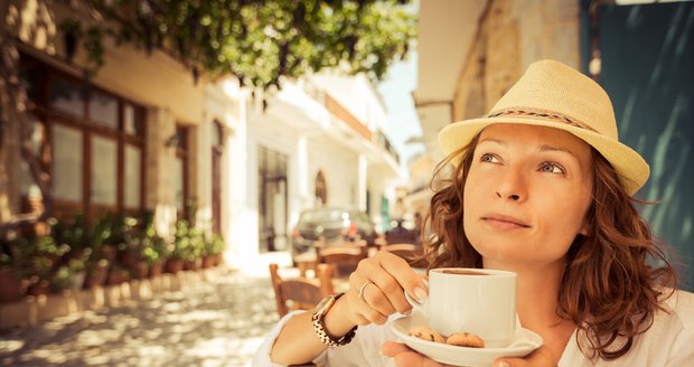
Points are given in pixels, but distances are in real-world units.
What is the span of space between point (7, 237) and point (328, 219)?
241 inches

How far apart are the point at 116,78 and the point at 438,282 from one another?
864cm

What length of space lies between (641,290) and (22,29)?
7.24 m

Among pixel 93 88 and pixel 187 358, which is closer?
pixel 187 358

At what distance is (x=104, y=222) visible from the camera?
24.1ft

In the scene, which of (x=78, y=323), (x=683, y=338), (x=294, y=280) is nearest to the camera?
(x=683, y=338)

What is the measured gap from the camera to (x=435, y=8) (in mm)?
5574

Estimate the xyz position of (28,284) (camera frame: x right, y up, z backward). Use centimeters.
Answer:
(-369, -117, -575)

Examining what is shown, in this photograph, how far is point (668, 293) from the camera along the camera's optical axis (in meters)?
1.18

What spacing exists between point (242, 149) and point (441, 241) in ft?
41.0

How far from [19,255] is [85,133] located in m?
2.69

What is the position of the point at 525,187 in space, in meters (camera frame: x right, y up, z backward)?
(0.38, -0.01, -1.07)

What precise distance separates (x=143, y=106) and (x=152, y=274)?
136 inches

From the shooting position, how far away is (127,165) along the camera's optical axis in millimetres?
9078

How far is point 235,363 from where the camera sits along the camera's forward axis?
14.5ft

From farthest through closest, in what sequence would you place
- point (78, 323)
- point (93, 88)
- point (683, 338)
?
point (93, 88)
point (78, 323)
point (683, 338)

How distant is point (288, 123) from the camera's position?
1741cm

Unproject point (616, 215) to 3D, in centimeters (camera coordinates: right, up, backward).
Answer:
(69, -8, -128)

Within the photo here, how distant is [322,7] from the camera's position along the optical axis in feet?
22.9

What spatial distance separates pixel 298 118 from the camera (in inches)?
660

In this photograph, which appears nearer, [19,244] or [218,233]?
[19,244]

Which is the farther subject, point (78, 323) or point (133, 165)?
point (133, 165)

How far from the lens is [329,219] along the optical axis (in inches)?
425
